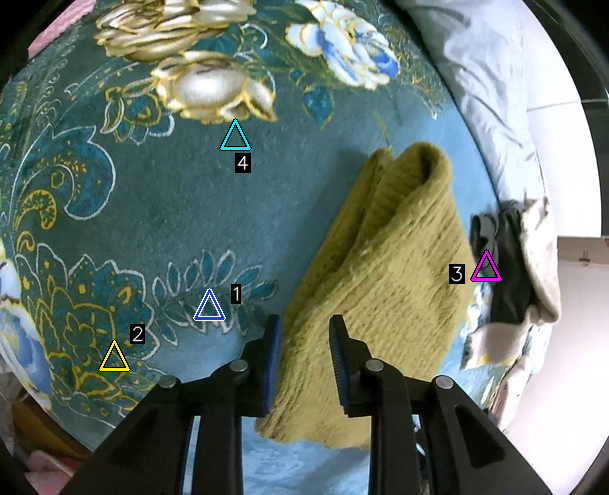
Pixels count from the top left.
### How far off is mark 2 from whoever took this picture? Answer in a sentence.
The distance between the lens and mark 2 is 136 mm.

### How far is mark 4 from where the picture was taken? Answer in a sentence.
Looking through the camera, mark 4 is about 177 mm away.

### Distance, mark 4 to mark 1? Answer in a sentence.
Mark 4 and mark 1 are 145 mm apart.

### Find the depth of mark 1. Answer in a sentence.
Looking through the camera, mark 1 is about 174 mm away.

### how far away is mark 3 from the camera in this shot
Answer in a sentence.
Mark 3 appears at a camera distance of 368 mm.

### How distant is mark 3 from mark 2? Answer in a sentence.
The distance separating mark 2 and mark 3 is roughly 583 mm.

